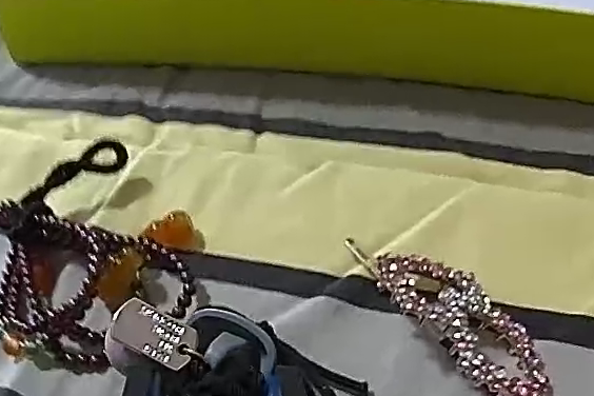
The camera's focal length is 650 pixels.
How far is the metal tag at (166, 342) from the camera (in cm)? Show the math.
Actual span ≈ 1.8 cm
Edge pixels: (116, 314), (195, 358)
Span in the image = √((195 - 116)² + (358 - 314)²) = 90 px
Depth = focal length × actual span / span in the image = 650 × 1.8 / 90 = 13.0 cm
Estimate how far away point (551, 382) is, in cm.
12.2
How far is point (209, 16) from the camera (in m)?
0.194
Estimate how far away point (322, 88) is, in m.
0.195
